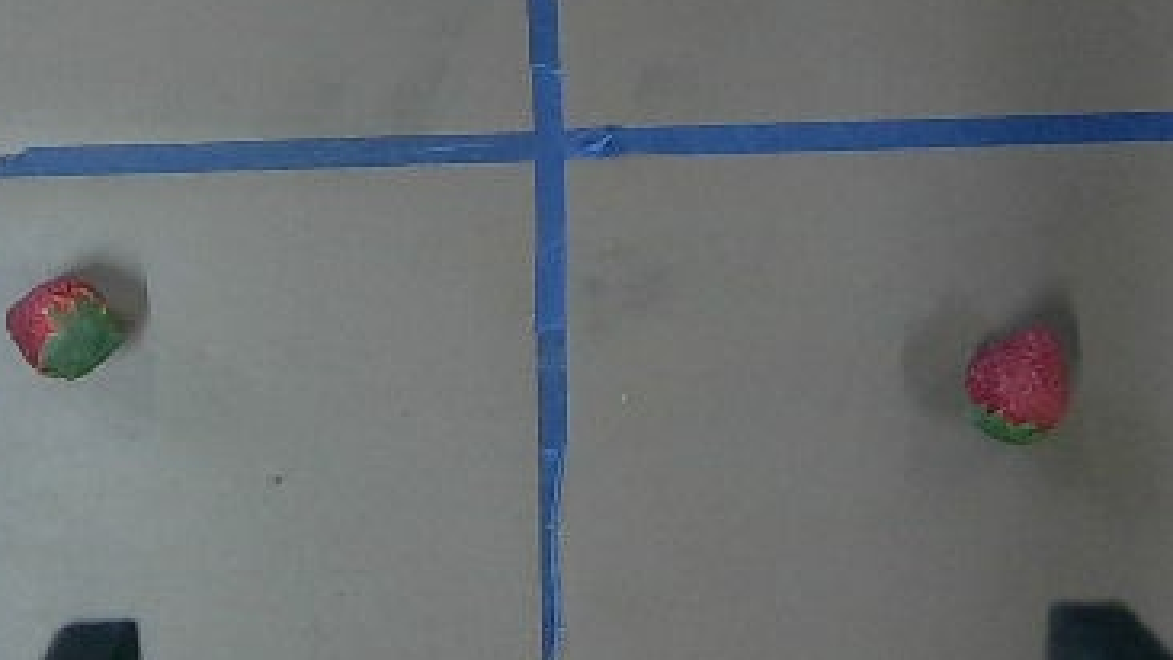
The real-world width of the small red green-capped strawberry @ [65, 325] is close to three centimetres.
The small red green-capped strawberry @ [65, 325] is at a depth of forty-seven centimetres.
